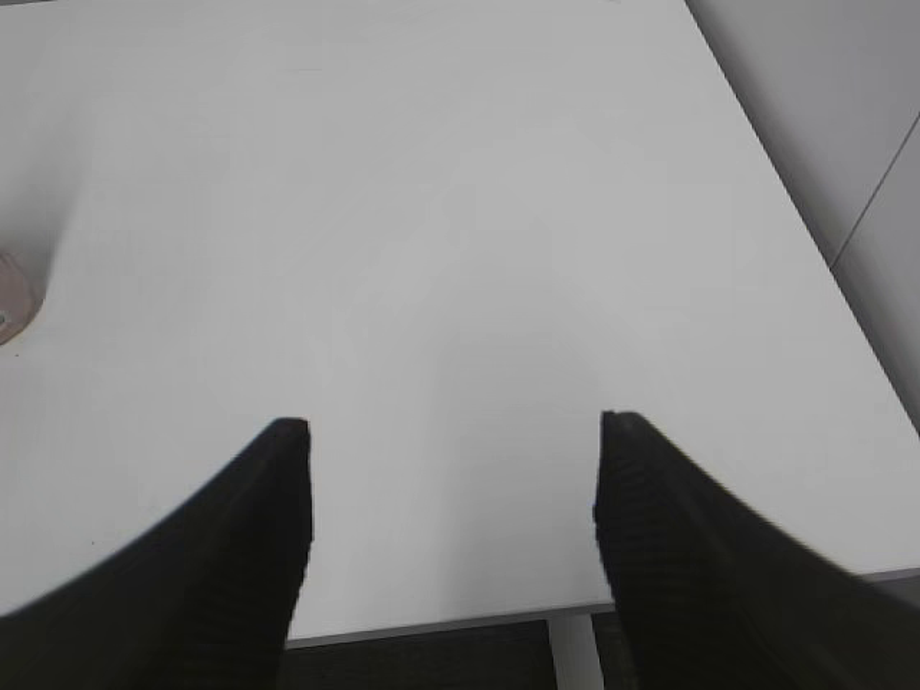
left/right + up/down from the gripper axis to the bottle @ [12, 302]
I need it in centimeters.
left 24.5 / down 8.4
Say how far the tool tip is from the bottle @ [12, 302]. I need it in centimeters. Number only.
37.7
